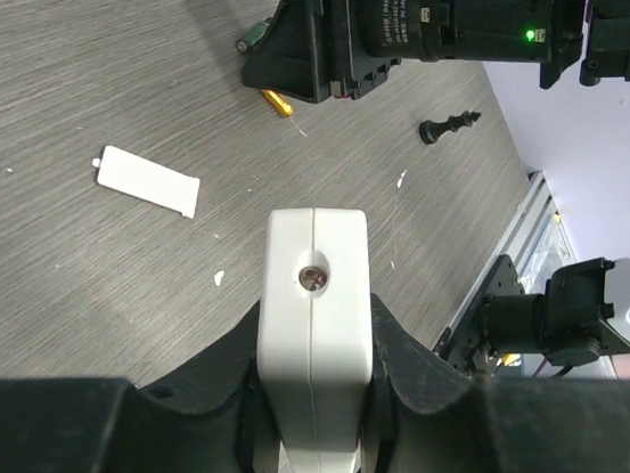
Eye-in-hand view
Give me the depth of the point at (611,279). 424 millimetres
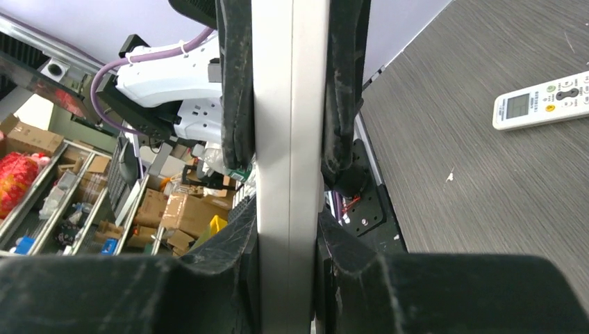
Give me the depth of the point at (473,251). 352 millimetres
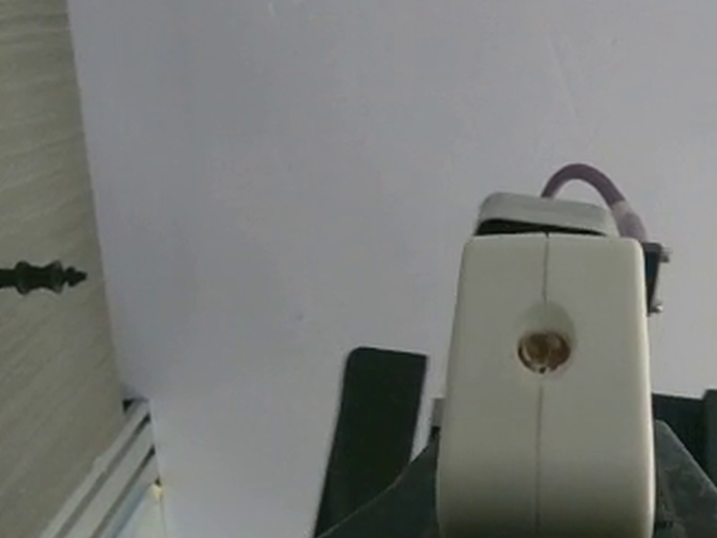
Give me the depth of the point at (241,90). 736 millimetres
